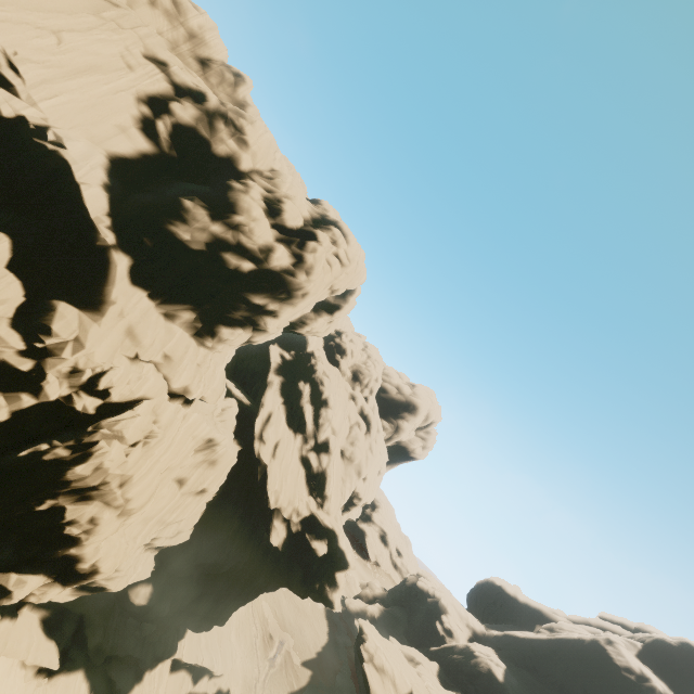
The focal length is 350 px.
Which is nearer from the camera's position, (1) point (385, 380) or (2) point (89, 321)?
(2) point (89, 321)

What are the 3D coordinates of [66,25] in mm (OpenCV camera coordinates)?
(-17532, -20109, 21703)

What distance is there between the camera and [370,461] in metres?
48.7

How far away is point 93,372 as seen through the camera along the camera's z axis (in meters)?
19.1

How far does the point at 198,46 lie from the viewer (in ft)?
103

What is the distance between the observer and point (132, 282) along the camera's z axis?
22.2 metres

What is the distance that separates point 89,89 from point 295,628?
74200 millimetres

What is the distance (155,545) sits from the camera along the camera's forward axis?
95.8 feet

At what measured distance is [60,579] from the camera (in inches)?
882

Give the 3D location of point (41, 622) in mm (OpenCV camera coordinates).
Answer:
(-23147, 20927, 26312)

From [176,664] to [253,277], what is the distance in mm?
40980

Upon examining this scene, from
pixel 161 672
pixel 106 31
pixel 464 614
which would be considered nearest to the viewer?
pixel 106 31

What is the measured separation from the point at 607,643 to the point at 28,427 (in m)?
86.1

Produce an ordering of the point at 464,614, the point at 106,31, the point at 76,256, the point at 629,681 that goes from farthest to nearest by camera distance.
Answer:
the point at 464,614 > the point at 629,681 > the point at 106,31 > the point at 76,256

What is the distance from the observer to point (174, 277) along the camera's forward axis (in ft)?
78.1

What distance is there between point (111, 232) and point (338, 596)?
130ft

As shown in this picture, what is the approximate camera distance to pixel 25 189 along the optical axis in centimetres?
1962

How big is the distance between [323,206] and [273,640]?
63.3 metres

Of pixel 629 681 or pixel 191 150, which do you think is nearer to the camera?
pixel 191 150

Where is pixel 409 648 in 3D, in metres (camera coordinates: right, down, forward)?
(10.46, 50.67, 58.22)

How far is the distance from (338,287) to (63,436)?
22.3 meters

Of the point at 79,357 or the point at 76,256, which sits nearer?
the point at 79,357

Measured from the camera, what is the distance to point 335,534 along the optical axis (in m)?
38.8
